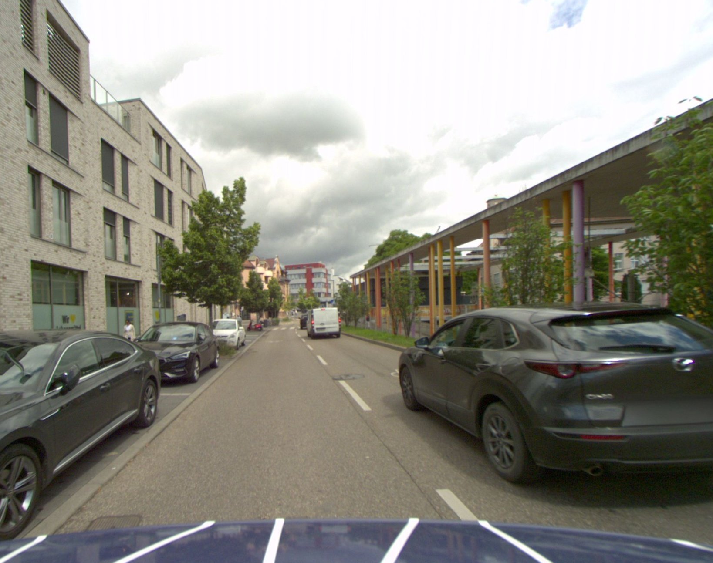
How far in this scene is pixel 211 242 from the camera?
14080mm

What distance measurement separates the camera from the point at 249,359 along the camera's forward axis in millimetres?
14677

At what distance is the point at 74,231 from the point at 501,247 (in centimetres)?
1615

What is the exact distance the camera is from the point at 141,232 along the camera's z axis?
70.2ft

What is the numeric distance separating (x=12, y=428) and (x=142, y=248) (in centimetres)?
2158

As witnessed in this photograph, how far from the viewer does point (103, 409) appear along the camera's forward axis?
3663 mm

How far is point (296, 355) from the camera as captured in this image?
1406 centimetres

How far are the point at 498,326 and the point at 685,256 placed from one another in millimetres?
3726

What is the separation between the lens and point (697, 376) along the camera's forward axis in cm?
253

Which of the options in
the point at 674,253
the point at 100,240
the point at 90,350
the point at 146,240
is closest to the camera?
the point at 90,350

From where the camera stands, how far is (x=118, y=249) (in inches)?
744

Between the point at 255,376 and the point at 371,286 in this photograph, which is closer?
the point at 255,376

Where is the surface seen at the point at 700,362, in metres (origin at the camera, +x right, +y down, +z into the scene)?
(2.00, 0.51, 2.81)

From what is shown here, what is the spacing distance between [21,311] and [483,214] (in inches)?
744

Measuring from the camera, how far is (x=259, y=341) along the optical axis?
25.4 meters

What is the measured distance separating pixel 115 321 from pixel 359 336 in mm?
13141

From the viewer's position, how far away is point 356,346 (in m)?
16.8

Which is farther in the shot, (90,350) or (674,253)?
(674,253)

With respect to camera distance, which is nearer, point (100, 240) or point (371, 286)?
point (100, 240)

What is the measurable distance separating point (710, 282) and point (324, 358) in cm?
917

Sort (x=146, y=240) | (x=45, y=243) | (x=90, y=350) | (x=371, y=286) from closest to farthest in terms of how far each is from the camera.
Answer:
(x=90, y=350) → (x=45, y=243) → (x=146, y=240) → (x=371, y=286)

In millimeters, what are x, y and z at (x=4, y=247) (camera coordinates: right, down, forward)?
(-11259, -1171, 10854)

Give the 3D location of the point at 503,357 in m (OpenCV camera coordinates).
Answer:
(1.35, 0.75, 4.15)
